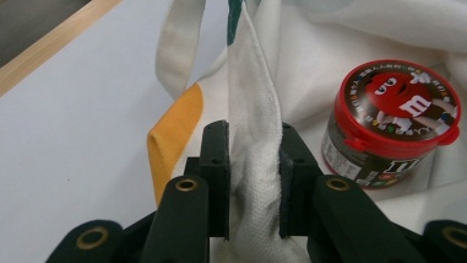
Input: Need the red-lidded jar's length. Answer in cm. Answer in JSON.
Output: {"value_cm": 8.6}
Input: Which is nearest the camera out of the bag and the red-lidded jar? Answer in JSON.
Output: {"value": "red-lidded jar"}
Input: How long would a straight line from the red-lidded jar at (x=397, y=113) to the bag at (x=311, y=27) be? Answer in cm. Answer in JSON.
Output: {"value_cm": 10.5}
